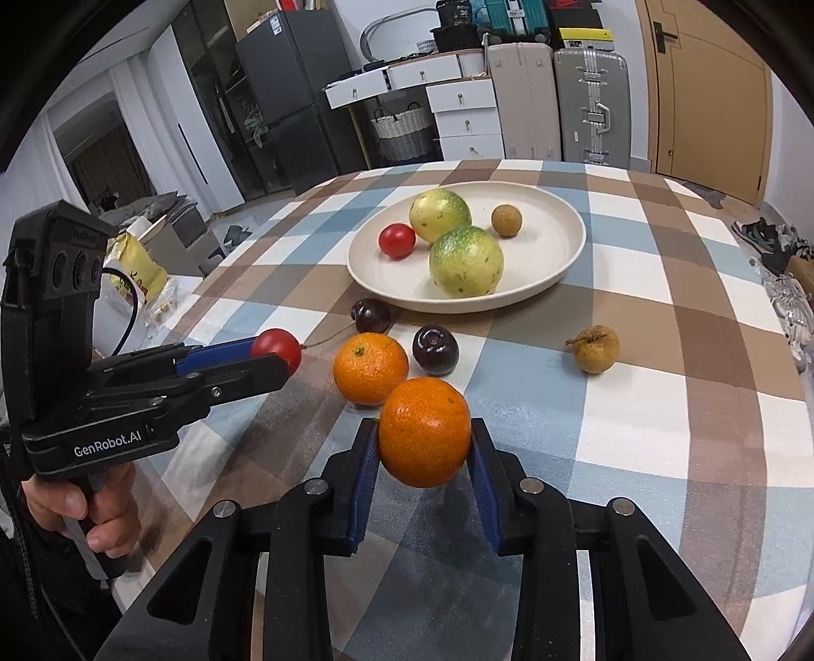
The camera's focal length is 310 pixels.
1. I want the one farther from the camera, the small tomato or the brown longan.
The small tomato.
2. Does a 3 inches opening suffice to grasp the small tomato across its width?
Yes.
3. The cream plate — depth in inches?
9.4 inches.
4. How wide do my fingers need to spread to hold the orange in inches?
1.3 inches.
